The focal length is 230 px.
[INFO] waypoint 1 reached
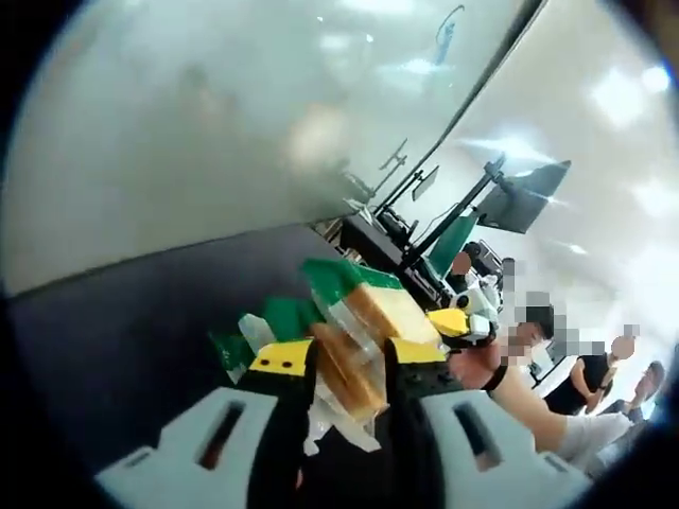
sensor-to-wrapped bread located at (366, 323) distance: 13 centimetres.
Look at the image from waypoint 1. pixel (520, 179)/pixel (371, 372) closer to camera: Pixel (371, 372).
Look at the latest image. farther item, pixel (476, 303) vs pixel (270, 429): Pixel (476, 303).
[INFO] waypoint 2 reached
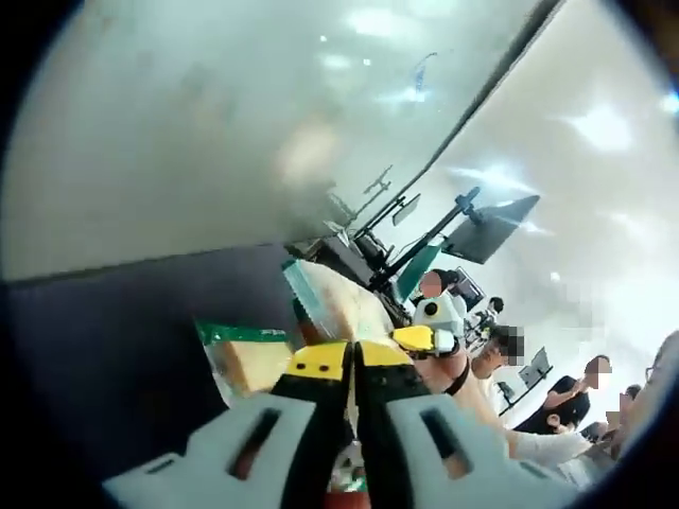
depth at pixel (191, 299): 26 centimetres.
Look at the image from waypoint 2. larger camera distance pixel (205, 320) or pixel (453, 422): Pixel (205, 320).
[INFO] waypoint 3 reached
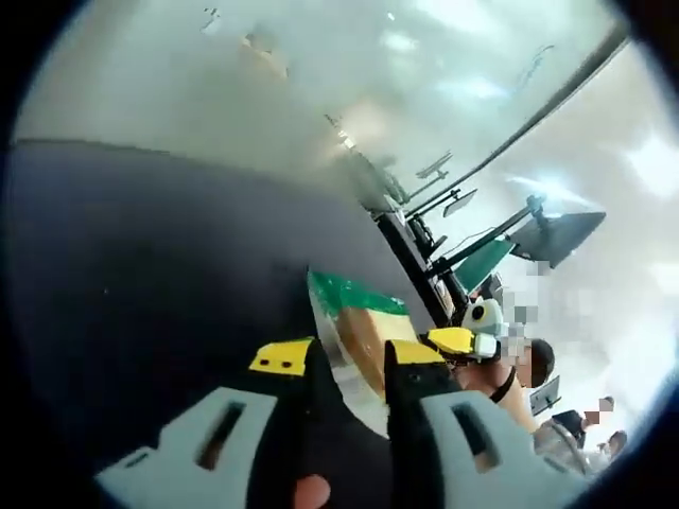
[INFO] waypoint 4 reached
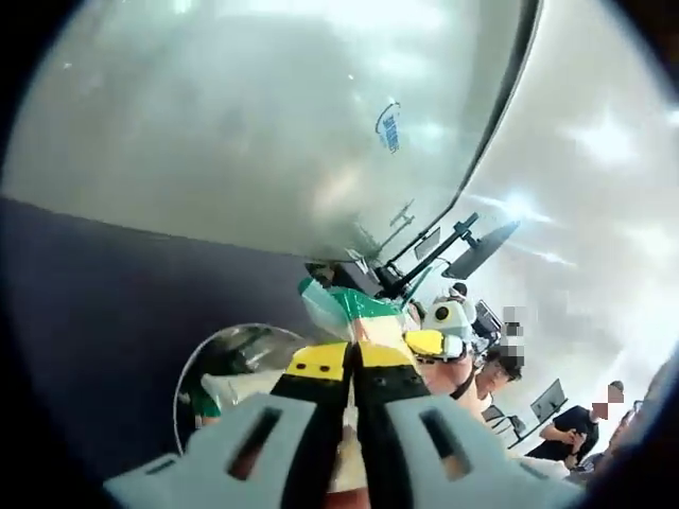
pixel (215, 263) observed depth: 45 centimetres.
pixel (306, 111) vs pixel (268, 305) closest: Pixel (306, 111).
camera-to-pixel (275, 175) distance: 45 centimetres.
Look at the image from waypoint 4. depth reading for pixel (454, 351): 23 centimetres.
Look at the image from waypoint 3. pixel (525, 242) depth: 75 centimetres.
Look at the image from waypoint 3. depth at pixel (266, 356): 9 centimetres.
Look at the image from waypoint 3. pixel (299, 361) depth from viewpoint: 9 centimetres.
